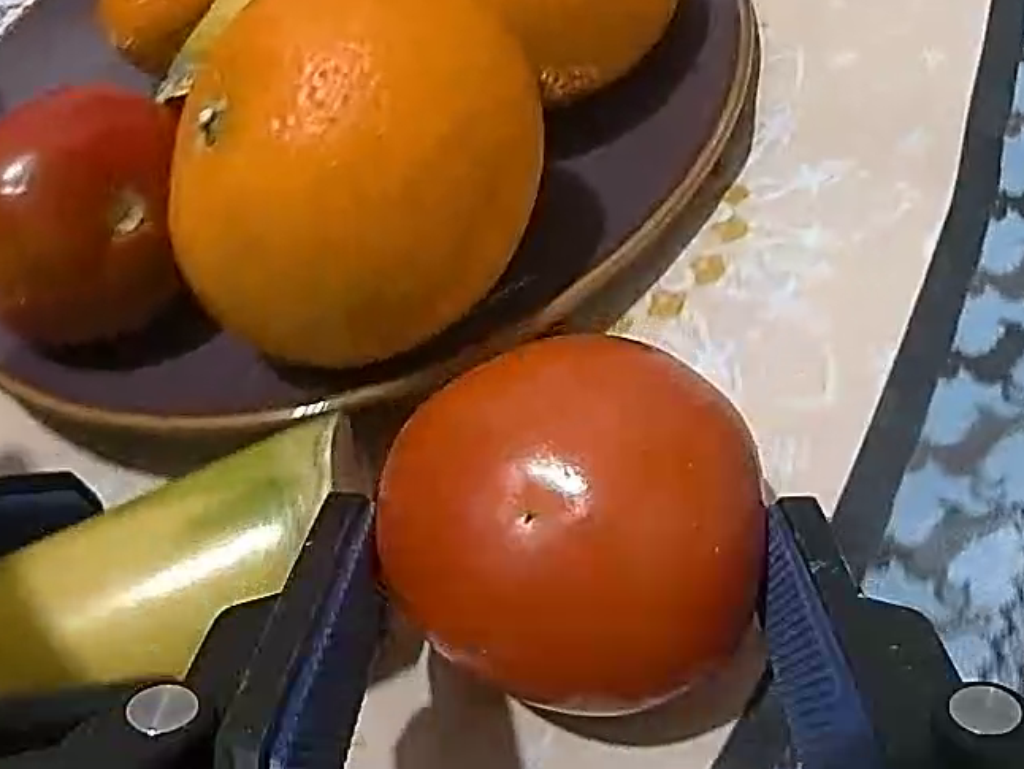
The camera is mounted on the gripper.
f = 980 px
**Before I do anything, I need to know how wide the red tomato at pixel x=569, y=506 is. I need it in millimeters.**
43 mm.

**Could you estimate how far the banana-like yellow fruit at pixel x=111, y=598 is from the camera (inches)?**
4.7 in.

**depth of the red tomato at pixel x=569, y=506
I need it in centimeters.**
9.7 cm.

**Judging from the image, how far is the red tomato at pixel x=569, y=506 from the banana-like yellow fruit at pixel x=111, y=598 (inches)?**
2.7 in.

